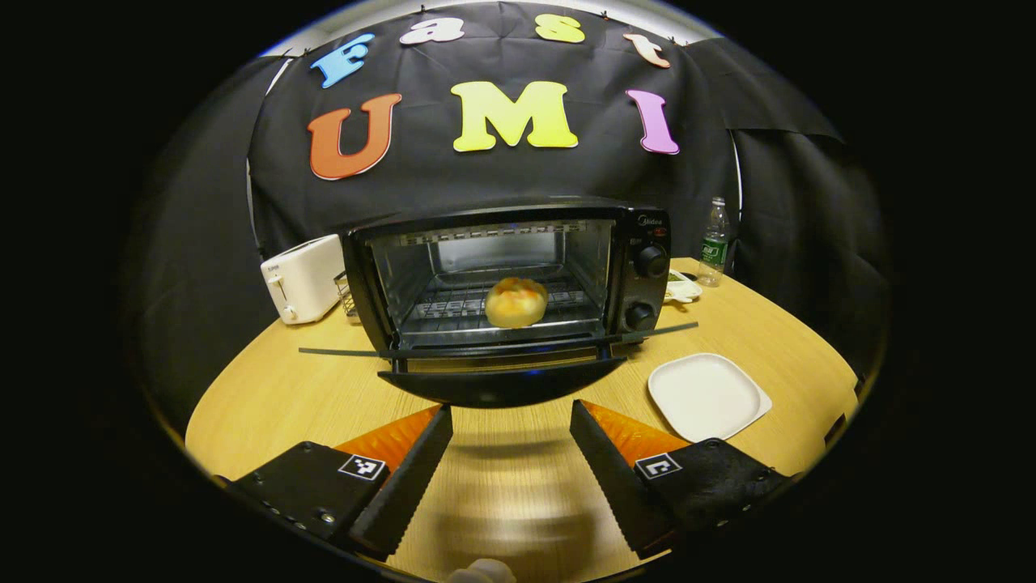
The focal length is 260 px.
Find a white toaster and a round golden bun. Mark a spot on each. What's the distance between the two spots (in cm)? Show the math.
White toaster: at (300, 272), depth ≈ 34.4 cm
Round golden bun: at (515, 300), depth ≈ 25.0 cm
Gap in the image plane ≈ 38.7 cm
Depth gap = 34.4 − 25.0 = 9.4 cm
Total distance = √(gap in the image plane² + depth gap²) = √(38.7² + 9.4²) = 39.8 cm
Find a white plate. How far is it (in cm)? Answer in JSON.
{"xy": [710, 399], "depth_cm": 19.7}
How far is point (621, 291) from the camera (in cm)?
24.4
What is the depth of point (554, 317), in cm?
28.3
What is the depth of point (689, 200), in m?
0.629
